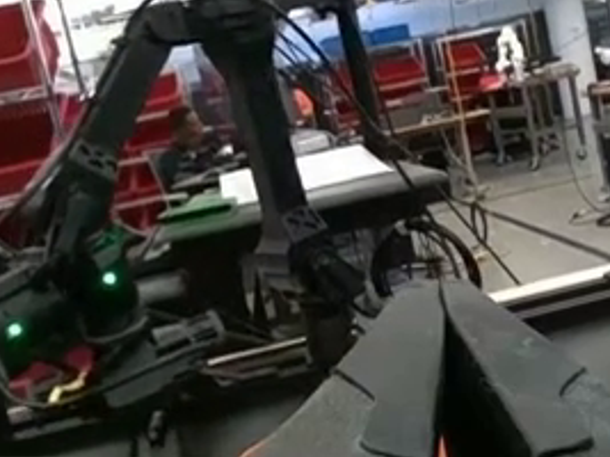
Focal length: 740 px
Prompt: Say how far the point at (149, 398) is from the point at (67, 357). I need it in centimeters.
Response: ~8.1 cm

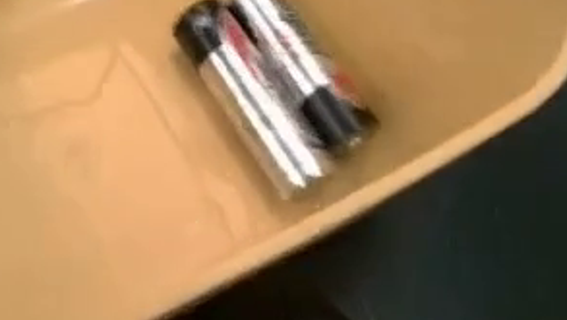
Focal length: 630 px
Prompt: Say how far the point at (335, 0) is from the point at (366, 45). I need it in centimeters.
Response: ~1.6 cm

